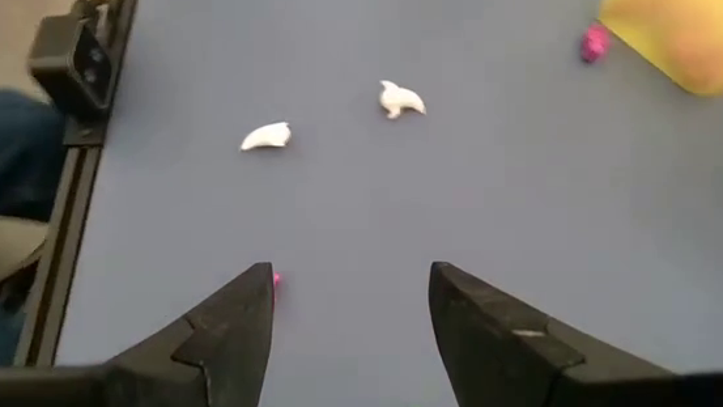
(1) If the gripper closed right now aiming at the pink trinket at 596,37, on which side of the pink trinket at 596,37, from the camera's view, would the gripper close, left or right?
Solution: left
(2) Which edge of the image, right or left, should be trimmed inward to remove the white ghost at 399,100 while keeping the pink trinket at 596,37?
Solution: left
